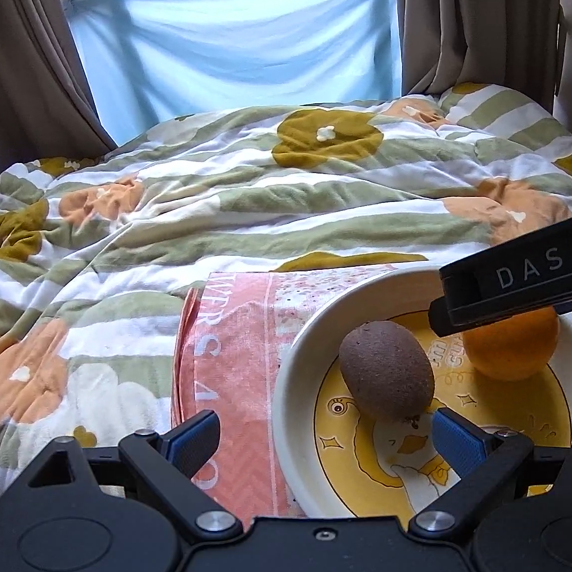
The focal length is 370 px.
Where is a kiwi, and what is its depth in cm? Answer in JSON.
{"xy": [387, 374], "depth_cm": 19.1}
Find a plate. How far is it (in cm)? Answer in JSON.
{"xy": [346, 464], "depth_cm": 19.6}
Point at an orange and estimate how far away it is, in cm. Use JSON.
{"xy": [515, 347], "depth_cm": 18.5}
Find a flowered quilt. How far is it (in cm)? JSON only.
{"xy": [55, 336], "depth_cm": 55.8}
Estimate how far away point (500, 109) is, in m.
0.853
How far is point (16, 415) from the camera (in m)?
0.441
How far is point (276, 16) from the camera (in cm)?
94.8
